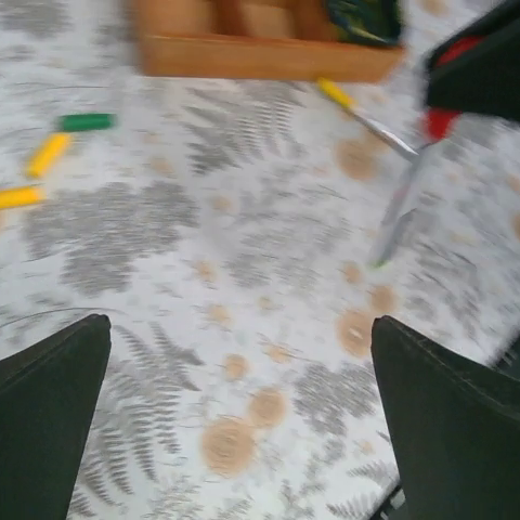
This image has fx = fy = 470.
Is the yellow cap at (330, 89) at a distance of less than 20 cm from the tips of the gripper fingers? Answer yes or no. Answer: No
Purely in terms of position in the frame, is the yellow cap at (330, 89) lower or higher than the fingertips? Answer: Higher
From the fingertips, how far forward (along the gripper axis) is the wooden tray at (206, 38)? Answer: ~30.6 cm
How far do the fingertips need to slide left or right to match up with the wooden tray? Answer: Left 3.3 cm
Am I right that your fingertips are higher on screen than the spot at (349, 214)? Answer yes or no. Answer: No
